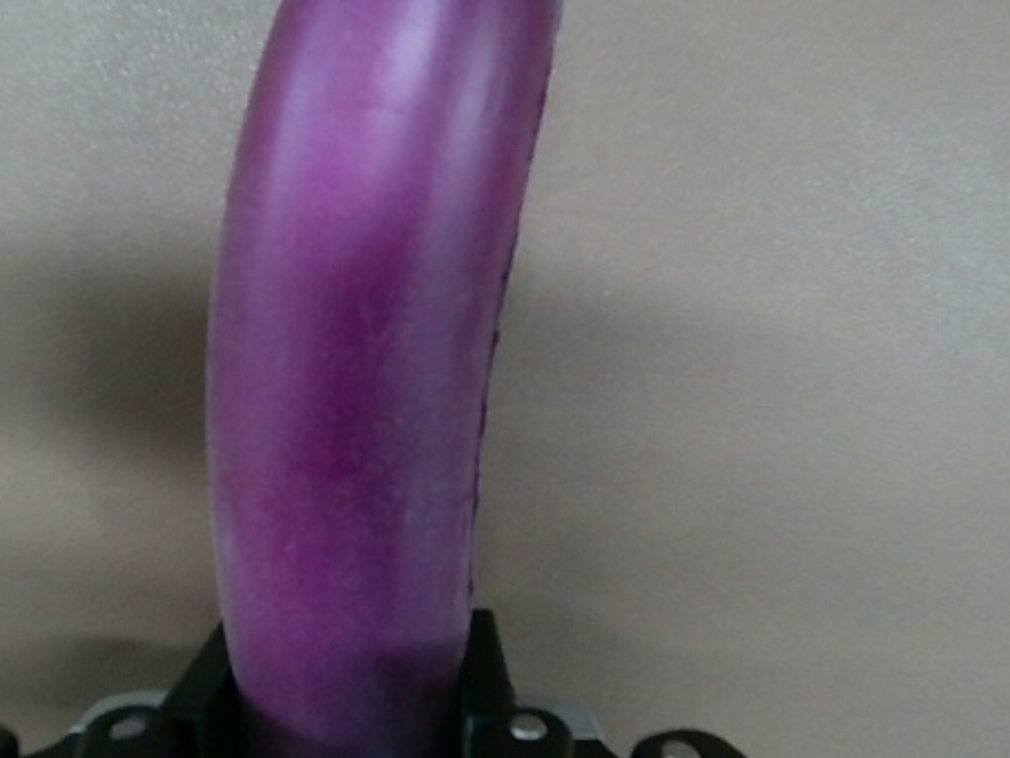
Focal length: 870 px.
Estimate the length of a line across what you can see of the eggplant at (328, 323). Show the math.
Actual size ~ 3.5 cm
Edges: (210, 308), (493, 346)
Size in the image = sqrt((493 - 210)**2 + (346 - 308)**2) = 286 px
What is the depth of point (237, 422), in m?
0.11
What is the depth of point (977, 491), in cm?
18.0
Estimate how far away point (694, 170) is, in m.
0.15
